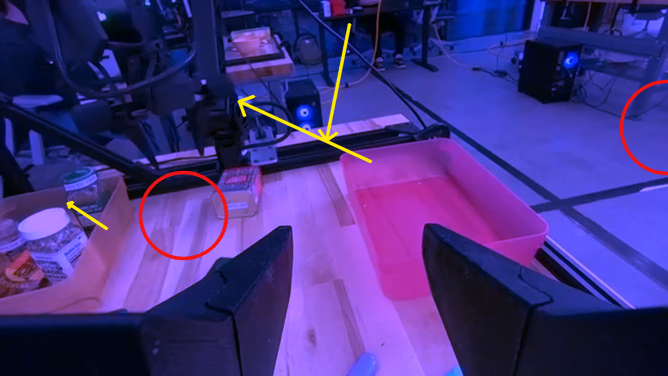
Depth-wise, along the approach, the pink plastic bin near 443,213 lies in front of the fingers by 38.0 centimeters.
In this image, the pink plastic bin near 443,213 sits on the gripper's right.
